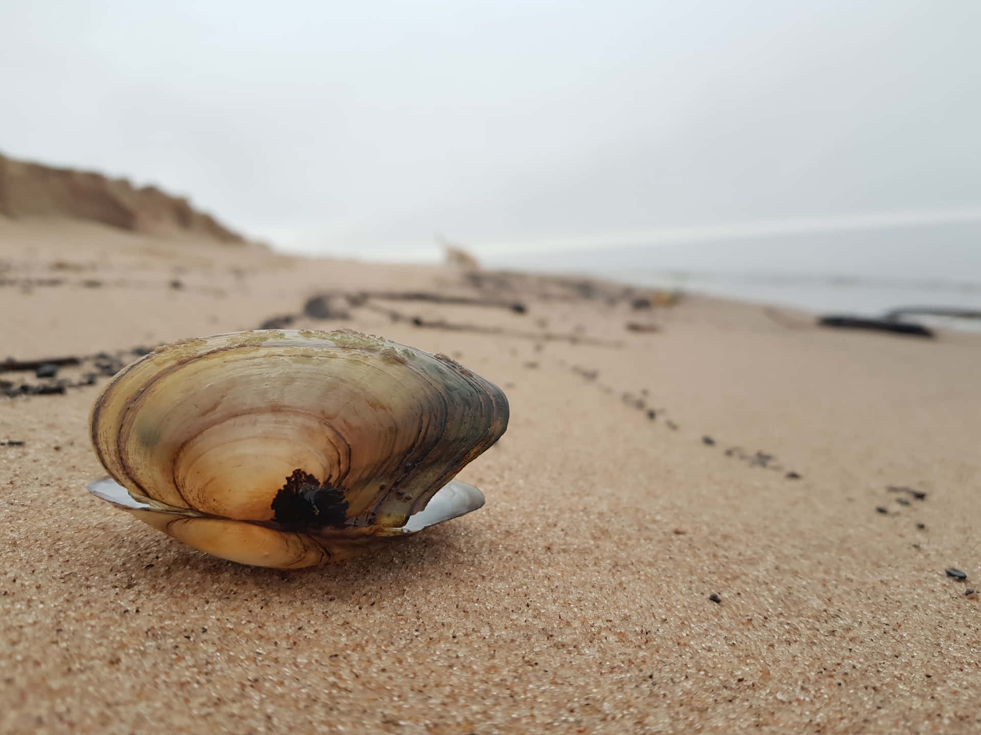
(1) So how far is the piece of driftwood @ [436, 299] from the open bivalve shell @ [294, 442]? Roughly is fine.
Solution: Approx. 50 cm.
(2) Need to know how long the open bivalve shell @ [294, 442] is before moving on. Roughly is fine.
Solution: Approx. 10 cm.
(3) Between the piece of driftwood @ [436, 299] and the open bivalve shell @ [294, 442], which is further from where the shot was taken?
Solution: The piece of driftwood.
